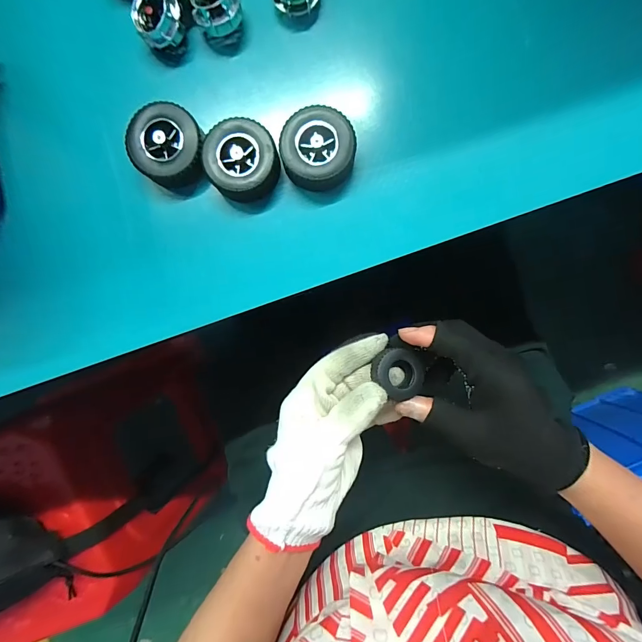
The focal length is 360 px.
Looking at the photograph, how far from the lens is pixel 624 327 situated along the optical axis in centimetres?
90.6

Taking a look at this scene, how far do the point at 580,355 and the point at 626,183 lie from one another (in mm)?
435

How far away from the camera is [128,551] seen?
50.1cm

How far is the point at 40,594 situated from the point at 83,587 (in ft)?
0.192

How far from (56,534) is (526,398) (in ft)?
1.843

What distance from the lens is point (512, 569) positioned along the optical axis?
10.14 inches

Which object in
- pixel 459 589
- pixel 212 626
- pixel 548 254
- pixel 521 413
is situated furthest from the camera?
pixel 548 254

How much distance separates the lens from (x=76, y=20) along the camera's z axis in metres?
0.208

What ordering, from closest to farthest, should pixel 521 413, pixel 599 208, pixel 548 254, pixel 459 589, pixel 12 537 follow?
pixel 459 589 < pixel 521 413 < pixel 12 537 < pixel 599 208 < pixel 548 254

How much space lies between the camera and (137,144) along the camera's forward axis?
18.1 centimetres

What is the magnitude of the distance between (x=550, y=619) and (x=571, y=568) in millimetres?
127

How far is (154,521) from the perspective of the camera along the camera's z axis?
1.865 ft

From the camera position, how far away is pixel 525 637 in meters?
0.173

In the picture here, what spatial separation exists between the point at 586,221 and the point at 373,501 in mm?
945

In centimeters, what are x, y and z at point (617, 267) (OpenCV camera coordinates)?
(73.6, -13.2, 88.9)

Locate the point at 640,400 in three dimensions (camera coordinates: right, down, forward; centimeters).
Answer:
(75.7, 19.0, 85.0)

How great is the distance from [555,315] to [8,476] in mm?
1187

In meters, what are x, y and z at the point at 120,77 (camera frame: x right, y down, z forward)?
(-0.127, -0.154, 0.227)

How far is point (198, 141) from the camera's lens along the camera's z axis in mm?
181

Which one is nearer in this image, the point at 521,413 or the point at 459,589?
the point at 459,589

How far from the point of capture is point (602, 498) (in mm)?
231

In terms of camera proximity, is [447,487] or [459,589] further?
[447,487]

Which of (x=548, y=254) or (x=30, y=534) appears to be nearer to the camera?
(x=30, y=534)
